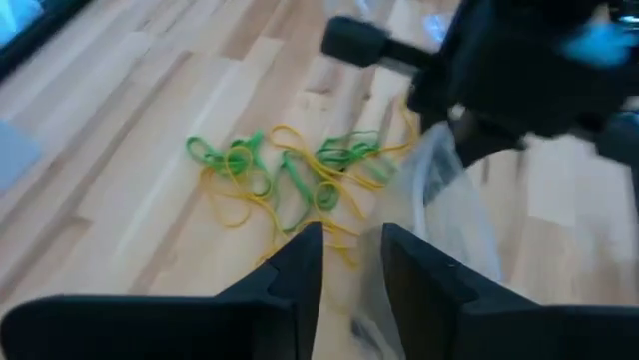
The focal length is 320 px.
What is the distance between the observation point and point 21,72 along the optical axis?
41.4 centimetres

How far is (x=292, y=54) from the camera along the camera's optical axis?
16.47 inches

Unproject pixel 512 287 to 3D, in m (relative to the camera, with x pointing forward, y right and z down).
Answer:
(0.273, 0.162, 0.089)

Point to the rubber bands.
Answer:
(290,175)

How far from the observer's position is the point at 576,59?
4.22 inches

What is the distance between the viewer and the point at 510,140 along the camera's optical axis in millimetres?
172

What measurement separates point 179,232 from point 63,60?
0.319 meters

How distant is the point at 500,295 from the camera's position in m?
0.060

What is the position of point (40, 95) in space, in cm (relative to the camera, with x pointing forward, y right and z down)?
(39.4, -34.9, -10.8)

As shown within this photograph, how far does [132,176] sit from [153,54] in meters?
0.189

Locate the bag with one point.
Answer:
[454, 200]

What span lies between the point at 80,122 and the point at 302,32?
295mm

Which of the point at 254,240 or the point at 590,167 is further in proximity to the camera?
the point at 590,167

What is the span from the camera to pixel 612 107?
114 millimetres

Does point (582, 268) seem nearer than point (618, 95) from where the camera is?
No

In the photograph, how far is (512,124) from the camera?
13.1cm

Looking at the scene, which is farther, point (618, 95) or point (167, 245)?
point (167, 245)

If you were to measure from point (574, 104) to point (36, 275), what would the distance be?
40.4cm

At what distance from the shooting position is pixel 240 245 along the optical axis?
0.972 ft
